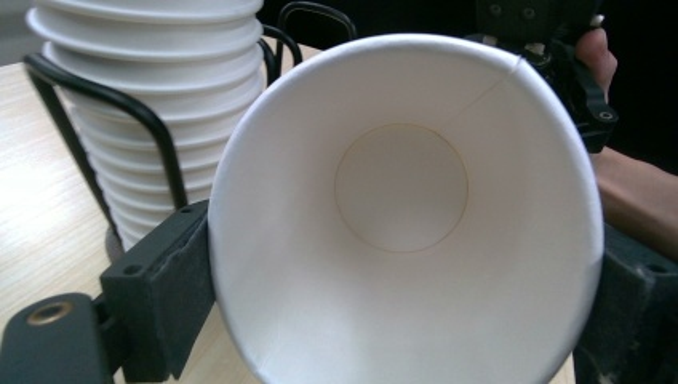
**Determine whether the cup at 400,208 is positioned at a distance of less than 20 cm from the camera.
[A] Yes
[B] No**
A

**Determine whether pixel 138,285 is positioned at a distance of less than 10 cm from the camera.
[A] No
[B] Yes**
B

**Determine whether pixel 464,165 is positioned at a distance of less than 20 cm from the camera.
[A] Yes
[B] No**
A

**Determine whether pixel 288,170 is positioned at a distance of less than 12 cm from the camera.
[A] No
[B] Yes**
B

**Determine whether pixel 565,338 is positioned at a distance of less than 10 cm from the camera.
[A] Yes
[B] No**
A

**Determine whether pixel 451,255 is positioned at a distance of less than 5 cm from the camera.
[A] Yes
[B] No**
B

